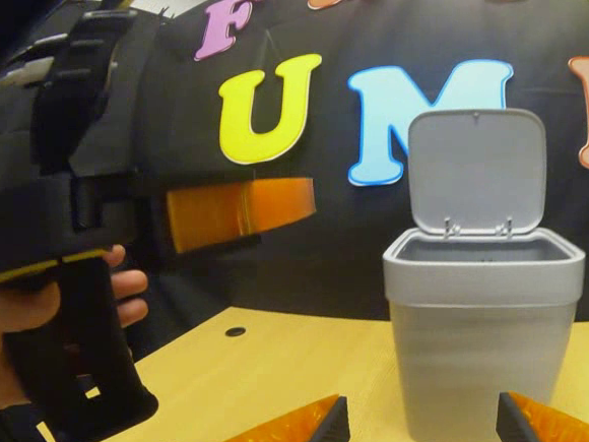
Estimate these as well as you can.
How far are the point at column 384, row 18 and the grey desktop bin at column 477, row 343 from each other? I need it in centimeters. In the real scene, the point at column 384, row 18 and the grey desktop bin at column 477, row 343 are separated by 80.7 cm, point to point.
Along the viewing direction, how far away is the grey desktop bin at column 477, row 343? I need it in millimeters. The z-distance from the camera to the grey desktop bin at column 477, row 343 is 229 mm.
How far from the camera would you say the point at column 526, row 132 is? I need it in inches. Along the camera's viewing axis, the point at column 526, row 132 is 12.8 in out.
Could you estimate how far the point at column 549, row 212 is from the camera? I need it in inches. From where the picture was taken, the point at column 549, row 212 is about 19.5 in away.
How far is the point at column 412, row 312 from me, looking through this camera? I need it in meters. In this image, the depth of the point at column 412, row 312 is roughly 0.257 m.
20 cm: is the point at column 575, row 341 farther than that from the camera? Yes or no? yes
